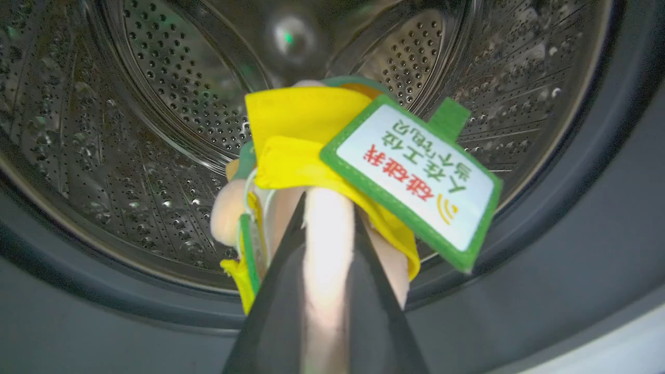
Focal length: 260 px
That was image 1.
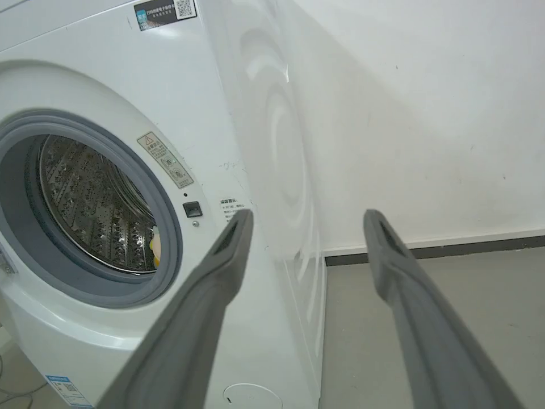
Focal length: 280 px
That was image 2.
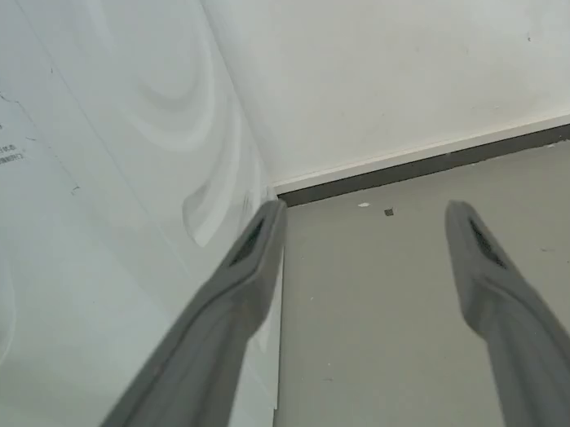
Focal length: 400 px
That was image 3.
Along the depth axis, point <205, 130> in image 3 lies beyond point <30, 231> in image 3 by 234 millimeters.
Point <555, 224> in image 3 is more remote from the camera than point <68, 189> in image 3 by 347 millimeters.
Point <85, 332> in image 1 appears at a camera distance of 132 millimeters.
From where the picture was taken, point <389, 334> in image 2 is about 664 millimeters away.
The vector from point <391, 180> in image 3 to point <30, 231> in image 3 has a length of 686 millimeters.
